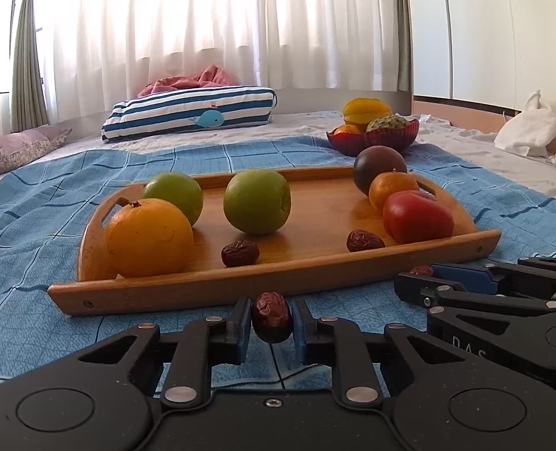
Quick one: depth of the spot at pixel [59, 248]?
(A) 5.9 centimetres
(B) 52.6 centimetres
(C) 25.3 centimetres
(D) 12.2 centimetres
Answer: C
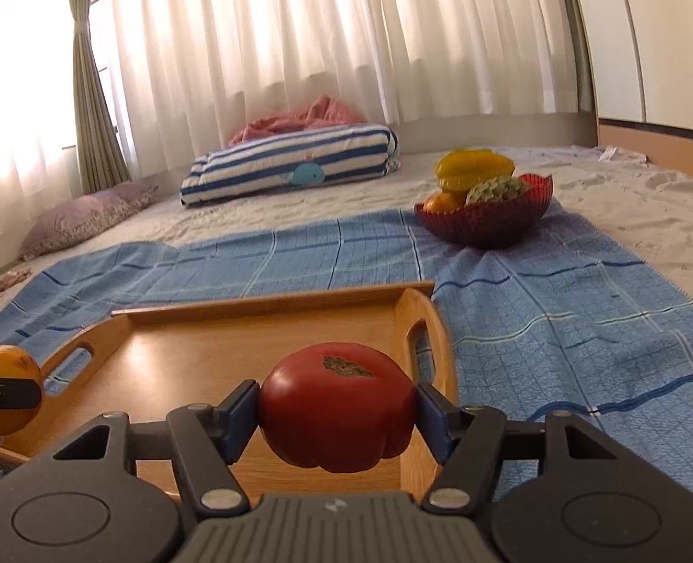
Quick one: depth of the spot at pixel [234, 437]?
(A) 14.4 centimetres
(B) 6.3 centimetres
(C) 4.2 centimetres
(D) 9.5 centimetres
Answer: D
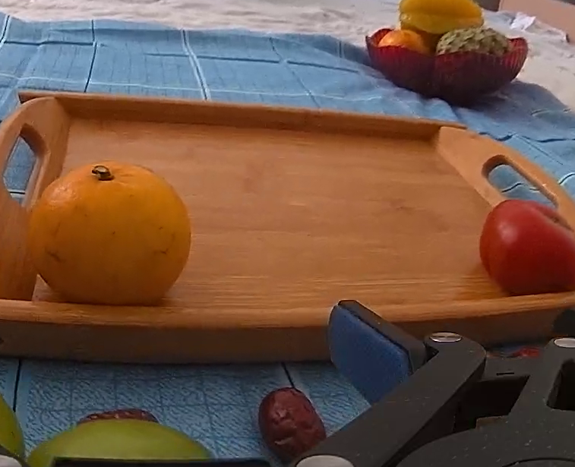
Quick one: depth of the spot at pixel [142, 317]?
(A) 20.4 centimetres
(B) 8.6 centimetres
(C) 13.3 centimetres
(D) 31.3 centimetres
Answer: A
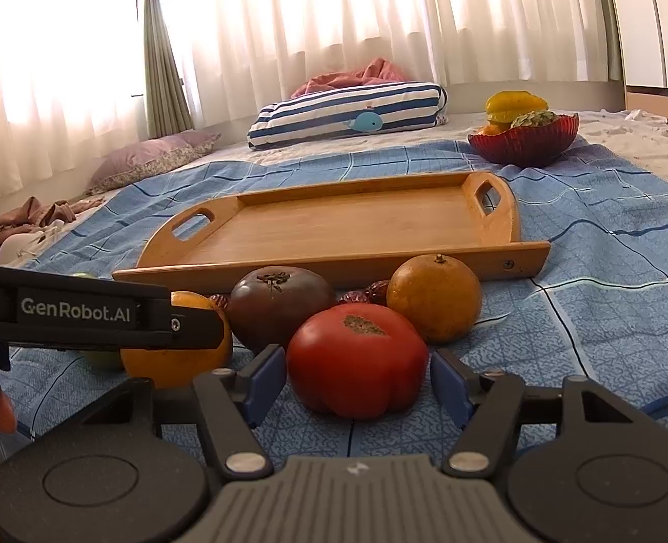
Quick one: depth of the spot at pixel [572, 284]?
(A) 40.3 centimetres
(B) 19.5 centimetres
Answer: B
